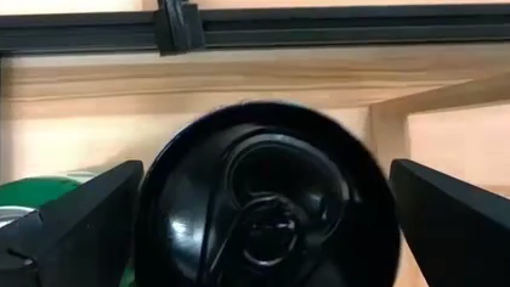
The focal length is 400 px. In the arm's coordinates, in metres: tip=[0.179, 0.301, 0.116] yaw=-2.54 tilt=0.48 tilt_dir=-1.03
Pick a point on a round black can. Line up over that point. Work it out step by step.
Round black can: at (266, 217)
Where the gripper would land: (270, 178)
Offset right in the picture ≈ -0.003 m
Offset up in the picture ≈ -0.009 m
Picture right, in the arm's axes = (cos(yaw), sin(yaw)) = (cos(-2.54), sin(-2.54)) = (-0.824, -0.566)
Picture up, in the arm's axes = (-sin(yaw), cos(yaw)) = (0.566, -0.824)
Move = offset right × picture right + offset up × picture up = -0.003 × (-0.824, -0.566) + (-0.009) × (0.566, -0.824) = (-0.003, 0.009) m
Target = tip + move = (0.179, 0.301) + (-0.003, 0.009) = (0.176, 0.310) m
Length of the move = √((-0.003)² + 0.009²) = 0.009 m
Lined up before moving (within 0.02 m)? 0.009 < 0.02, so yes
